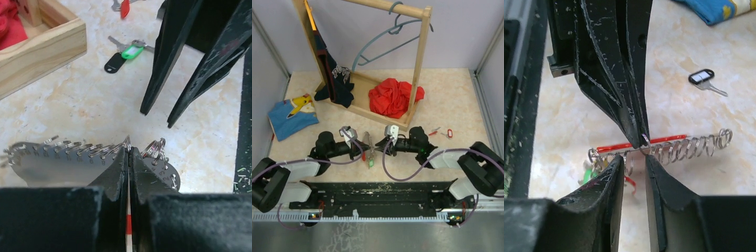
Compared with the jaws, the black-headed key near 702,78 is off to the right.
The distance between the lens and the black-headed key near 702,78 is 342 millimeters.
